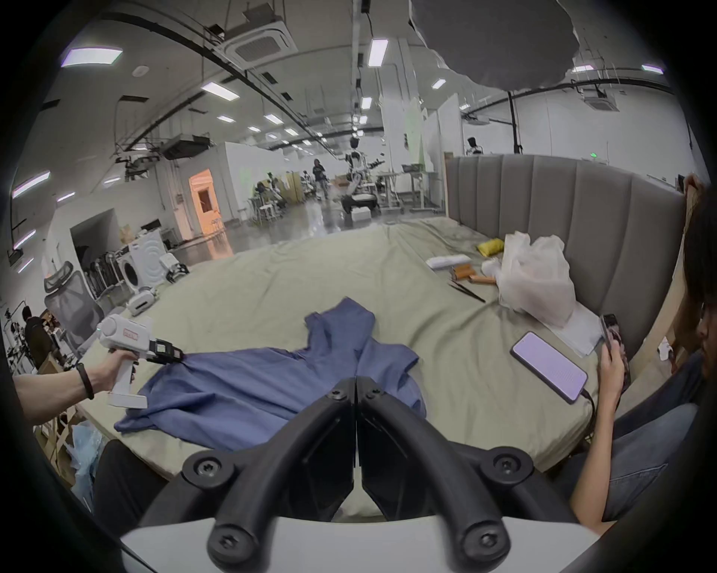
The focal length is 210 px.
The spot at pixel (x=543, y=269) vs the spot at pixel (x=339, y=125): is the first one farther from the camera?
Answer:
No.
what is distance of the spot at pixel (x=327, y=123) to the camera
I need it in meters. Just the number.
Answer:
6.09
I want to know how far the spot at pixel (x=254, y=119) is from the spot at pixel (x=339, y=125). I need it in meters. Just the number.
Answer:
3.05
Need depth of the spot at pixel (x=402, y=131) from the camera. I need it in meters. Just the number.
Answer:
4.75
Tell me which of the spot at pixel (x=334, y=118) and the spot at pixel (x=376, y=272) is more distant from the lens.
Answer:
spot at pixel (x=334, y=118)
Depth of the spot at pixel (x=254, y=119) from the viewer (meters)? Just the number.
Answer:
5.30
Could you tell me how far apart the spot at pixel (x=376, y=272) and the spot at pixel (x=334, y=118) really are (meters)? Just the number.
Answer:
8.05
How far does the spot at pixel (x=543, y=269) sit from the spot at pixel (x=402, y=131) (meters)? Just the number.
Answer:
6.19
